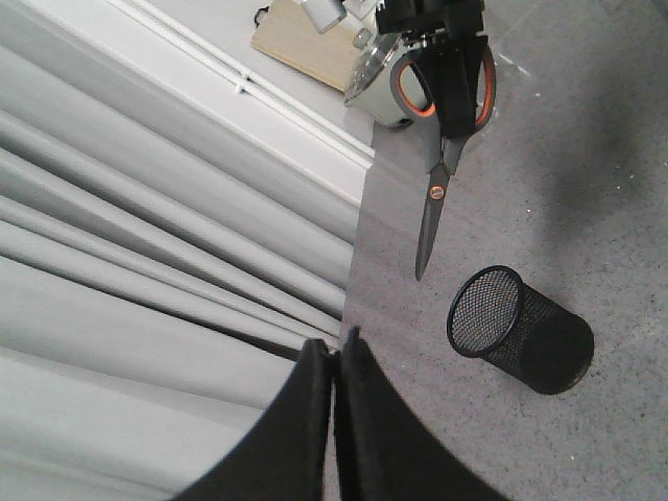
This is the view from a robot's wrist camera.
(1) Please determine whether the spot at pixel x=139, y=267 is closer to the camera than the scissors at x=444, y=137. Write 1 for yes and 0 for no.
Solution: 0
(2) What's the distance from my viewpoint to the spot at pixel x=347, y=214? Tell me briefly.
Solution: That's 109.0 cm.
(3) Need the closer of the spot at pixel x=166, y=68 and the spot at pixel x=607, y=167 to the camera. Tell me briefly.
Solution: The spot at pixel x=607, y=167, by the look of it.
